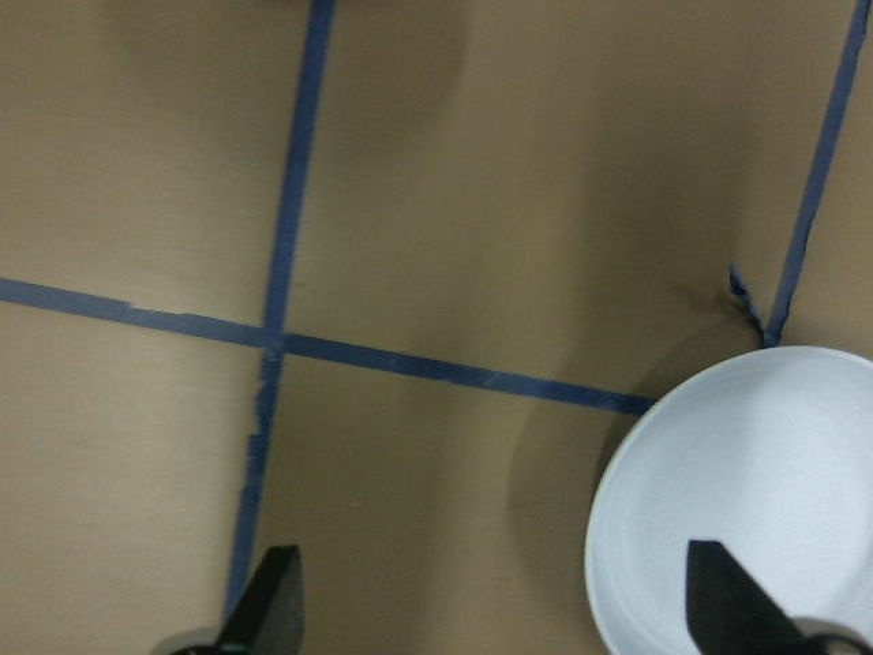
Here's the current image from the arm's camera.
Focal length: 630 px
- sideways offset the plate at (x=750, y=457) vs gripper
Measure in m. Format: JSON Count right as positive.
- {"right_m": 0.147}
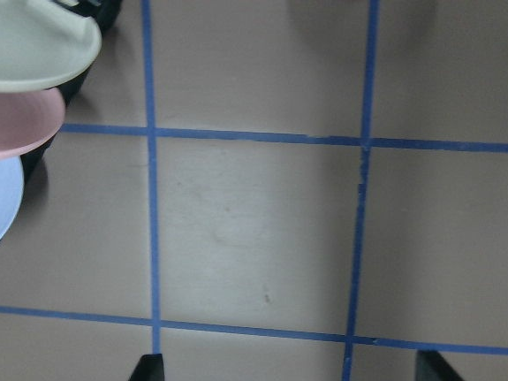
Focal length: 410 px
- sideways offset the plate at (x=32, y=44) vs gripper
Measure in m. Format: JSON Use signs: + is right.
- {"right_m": -0.226}
